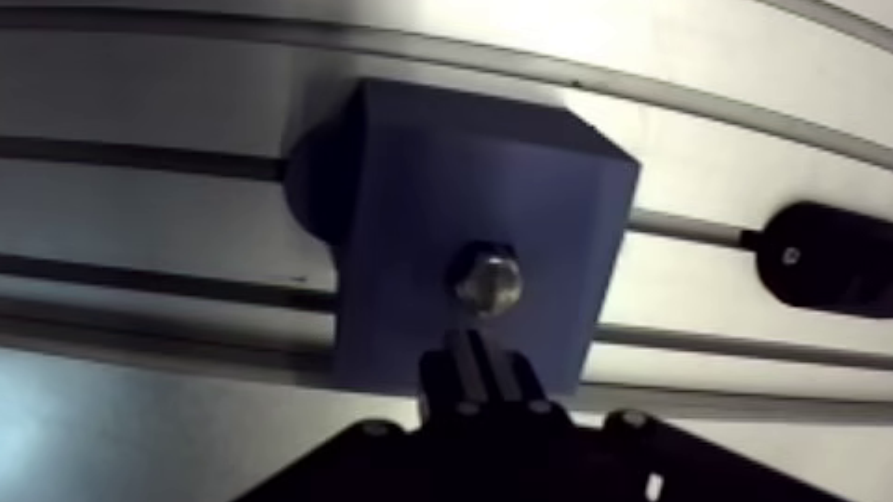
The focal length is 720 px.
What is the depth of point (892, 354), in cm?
28.8
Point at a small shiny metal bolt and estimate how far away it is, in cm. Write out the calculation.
Location: (490, 281)
Opposite edges: (466, 308), (515, 259)
Apparent span = √((515 - 466)² + (308 - 259)²) = 69 px
Real span ≈ 1.9 cm
Distance from the camera = focal length × real span / apparent span = 720 × 1.9 / 69 = 19.8 cm
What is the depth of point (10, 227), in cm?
26.0
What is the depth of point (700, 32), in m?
0.225
